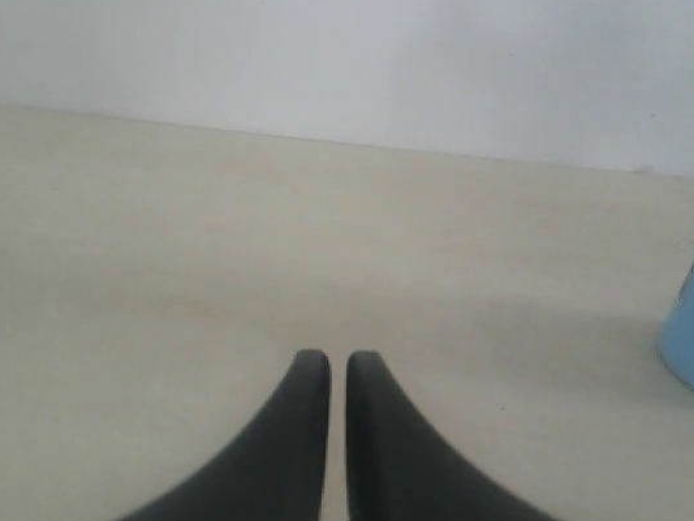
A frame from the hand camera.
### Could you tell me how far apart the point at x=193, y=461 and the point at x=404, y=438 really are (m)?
0.276 meters or so.

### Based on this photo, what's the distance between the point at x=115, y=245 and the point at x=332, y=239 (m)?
Approximately 0.171 meters.

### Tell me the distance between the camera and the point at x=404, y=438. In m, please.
Roughly 0.085 meters from the viewpoint.

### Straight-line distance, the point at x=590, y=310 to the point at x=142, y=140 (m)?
Roughly 0.465 meters in a straight line.

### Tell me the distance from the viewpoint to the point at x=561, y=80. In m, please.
Close to 0.657 meters.

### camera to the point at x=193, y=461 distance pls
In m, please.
About 0.334 meters from the camera.

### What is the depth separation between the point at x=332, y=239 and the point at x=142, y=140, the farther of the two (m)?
It's 0.132 meters deeper.

